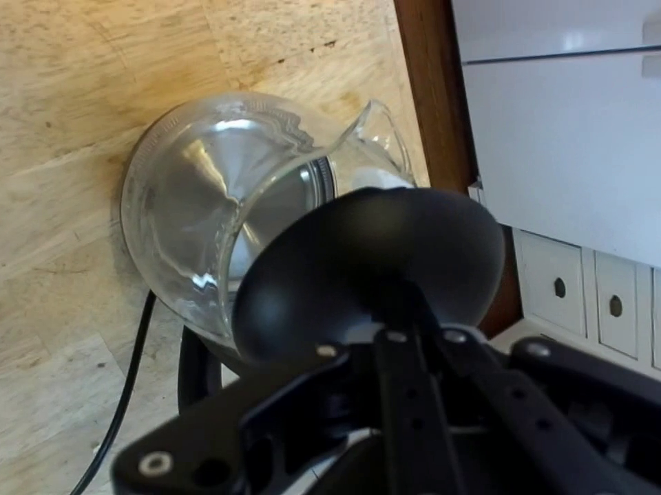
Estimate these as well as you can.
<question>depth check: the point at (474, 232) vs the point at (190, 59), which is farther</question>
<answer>Looks like the point at (190, 59).</answer>
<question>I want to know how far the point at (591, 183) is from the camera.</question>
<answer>The point at (591, 183) sits about 131.3 centimetres away.</answer>
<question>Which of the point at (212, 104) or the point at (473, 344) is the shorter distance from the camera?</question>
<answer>Going with the point at (473, 344).</answer>
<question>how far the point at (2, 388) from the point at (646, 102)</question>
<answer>My estimate is 123.8 centimetres.</answer>
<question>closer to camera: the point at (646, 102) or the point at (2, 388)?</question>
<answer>The point at (2, 388) is closer to the camera.</answer>
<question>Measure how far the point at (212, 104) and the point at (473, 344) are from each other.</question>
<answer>About 23.9 centimetres.</answer>
